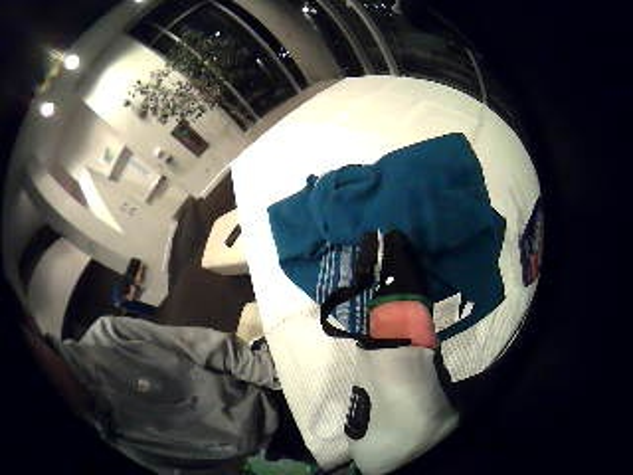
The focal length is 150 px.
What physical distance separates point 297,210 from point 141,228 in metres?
3.49

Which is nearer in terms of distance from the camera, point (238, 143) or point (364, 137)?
point (364, 137)

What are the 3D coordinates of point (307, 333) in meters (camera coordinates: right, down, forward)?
(0.037, 0.148, 0.184)

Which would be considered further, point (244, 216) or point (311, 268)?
point (244, 216)

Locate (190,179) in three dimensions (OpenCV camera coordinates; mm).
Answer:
(-1775, -952, 2681)

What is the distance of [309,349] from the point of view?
0.17m

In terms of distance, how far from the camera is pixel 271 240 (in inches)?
12.23

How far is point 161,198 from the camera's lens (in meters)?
2.65

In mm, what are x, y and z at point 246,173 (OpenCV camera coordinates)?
(-135, -211, 572)

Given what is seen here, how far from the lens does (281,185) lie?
390 millimetres

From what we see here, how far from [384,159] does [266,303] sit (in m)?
0.30

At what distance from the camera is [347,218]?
18.5 centimetres

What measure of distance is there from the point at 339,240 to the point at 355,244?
2.9 cm

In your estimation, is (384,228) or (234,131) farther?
(234,131)

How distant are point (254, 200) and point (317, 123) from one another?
14.31 inches

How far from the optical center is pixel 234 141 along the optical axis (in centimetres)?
252.3

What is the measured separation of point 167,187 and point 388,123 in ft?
11.39

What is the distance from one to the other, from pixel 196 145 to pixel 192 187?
0.85 m

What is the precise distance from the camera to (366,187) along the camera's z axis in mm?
179

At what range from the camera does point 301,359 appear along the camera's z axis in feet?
0.55

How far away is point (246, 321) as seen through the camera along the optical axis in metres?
0.59

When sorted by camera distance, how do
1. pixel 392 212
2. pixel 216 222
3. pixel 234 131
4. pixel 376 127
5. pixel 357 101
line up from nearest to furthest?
pixel 392 212 → pixel 376 127 → pixel 357 101 → pixel 216 222 → pixel 234 131

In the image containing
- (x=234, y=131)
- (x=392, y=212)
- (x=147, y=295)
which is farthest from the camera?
(x=234, y=131)
